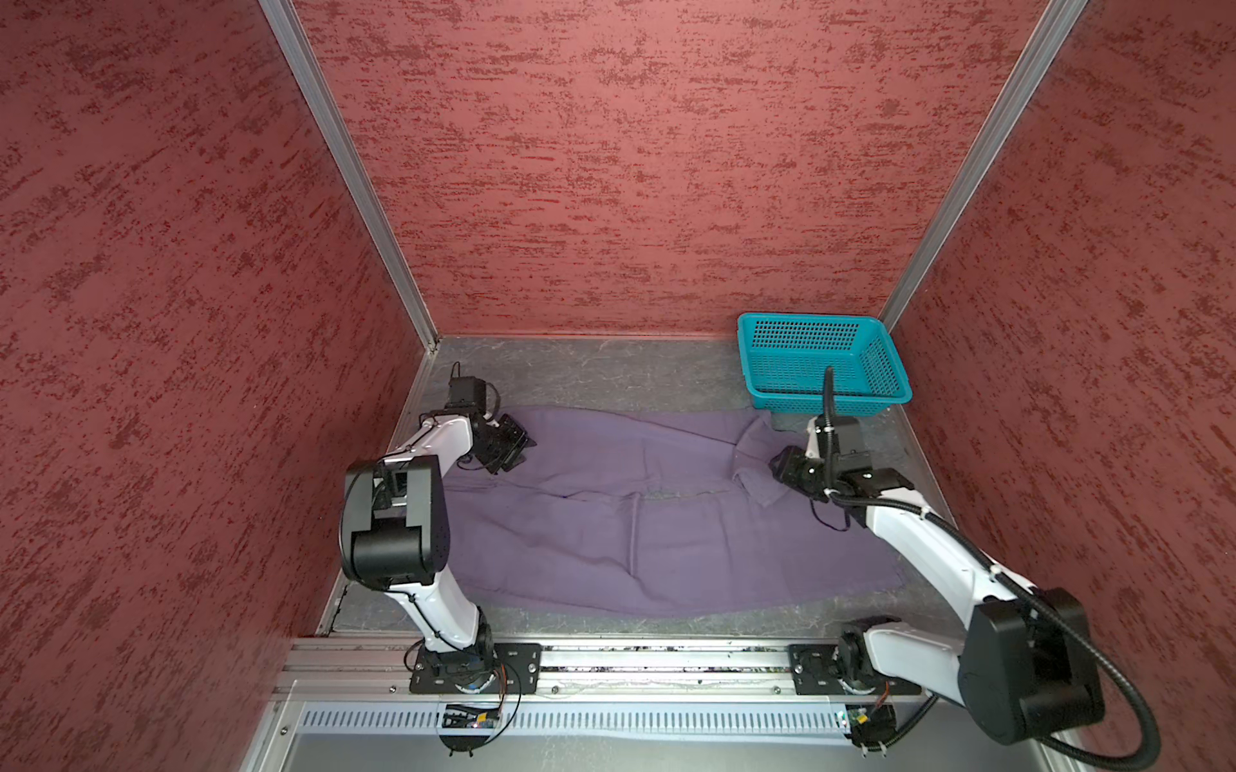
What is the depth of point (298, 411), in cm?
78.2
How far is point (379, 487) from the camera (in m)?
0.528
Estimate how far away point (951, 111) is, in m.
0.845
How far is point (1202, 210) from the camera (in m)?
0.556
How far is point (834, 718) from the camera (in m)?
0.718
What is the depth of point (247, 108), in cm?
67.8
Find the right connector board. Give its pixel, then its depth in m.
(875, 724), 0.716 m
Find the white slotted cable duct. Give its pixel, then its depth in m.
(310, 718), 0.715 m
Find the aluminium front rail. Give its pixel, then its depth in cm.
(315, 668), 76.4 cm
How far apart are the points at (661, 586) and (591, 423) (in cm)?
38.1
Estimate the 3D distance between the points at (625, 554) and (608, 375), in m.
0.454
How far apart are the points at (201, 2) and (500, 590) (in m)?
0.953
